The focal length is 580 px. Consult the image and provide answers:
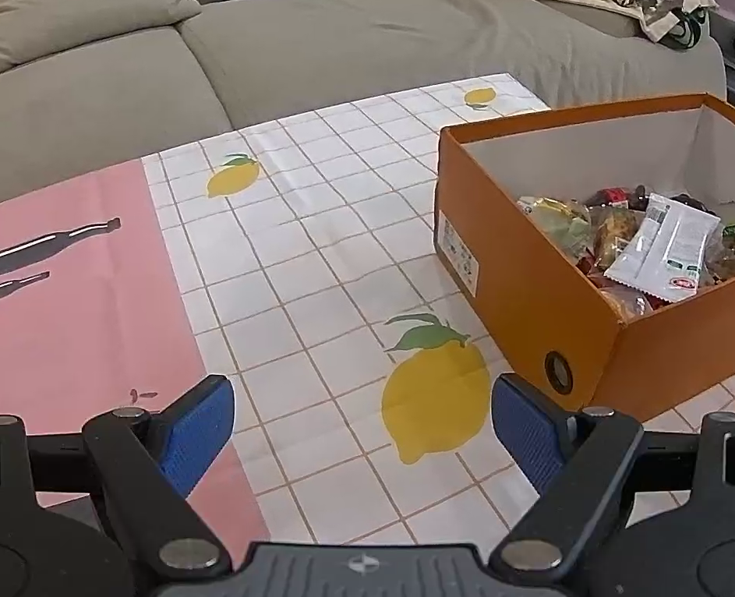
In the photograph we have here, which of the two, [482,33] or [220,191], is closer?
[220,191]

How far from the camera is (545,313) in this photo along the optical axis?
327mm

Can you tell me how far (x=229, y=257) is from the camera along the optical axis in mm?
487

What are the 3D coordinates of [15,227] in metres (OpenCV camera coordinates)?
(-0.375, -0.069, 0.535)

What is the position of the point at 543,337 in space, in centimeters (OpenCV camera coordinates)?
(10.6, 2.5, 33.8)

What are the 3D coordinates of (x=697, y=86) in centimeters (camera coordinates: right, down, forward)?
(68.1, -41.9, 99.3)

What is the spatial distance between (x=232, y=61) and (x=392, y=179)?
42.7 cm

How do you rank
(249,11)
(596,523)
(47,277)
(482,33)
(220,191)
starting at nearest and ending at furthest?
(596,523), (47,277), (220,191), (482,33), (249,11)

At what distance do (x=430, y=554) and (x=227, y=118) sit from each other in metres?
0.746

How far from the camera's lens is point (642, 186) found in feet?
1.638

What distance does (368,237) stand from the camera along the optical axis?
1.649 feet

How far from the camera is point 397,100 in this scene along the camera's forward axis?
0.703 m

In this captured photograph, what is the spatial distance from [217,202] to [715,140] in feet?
1.623

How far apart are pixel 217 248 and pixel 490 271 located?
24.4cm

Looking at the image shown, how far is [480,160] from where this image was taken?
430 millimetres

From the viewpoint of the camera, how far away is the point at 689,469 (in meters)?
0.087

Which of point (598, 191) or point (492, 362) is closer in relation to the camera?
point (492, 362)

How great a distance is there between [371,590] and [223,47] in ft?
3.101

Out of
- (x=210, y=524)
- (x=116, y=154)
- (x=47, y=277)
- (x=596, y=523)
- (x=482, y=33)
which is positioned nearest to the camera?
(x=596, y=523)

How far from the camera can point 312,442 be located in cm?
35.5

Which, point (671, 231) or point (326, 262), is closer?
point (671, 231)

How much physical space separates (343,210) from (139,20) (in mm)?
723

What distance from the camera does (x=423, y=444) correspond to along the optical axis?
35.2cm
